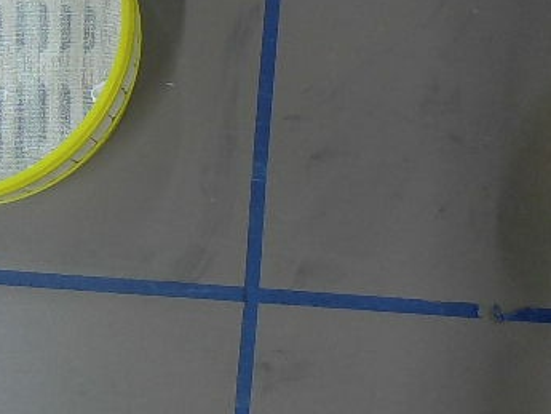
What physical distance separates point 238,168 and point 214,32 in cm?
9.1

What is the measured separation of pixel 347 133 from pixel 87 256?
19.2 centimetres

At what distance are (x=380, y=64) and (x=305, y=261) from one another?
0.461 feet

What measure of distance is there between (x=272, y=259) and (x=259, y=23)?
0.517 ft

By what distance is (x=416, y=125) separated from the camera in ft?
1.669

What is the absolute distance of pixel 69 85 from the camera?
1.478 feet

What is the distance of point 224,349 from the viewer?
49.0 cm

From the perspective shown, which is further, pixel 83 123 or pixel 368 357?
pixel 368 357

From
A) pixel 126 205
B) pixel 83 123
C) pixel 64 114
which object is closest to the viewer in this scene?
pixel 83 123

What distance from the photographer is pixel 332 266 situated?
50.0 cm

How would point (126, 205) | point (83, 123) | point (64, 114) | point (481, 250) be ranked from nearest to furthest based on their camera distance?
point (83, 123)
point (64, 114)
point (126, 205)
point (481, 250)

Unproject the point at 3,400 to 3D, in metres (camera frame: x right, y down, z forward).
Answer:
(-0.179, 0.128, 0.470)

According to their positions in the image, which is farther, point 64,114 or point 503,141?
point 503,141

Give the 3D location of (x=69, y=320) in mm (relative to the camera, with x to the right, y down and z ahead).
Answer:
(-136, 75, 476)

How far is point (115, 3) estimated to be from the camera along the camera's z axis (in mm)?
445

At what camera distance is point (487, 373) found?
51.4 cm

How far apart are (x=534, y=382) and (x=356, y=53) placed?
0.827ft

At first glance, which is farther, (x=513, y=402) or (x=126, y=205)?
(x=513, y=402)

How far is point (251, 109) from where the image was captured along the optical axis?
0.493m

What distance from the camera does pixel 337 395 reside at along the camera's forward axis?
500 millimetres

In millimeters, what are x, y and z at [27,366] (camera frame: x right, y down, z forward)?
(-163, 106, 472)

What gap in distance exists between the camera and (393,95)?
1.662 feet

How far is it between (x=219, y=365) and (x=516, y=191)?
0.760 feet
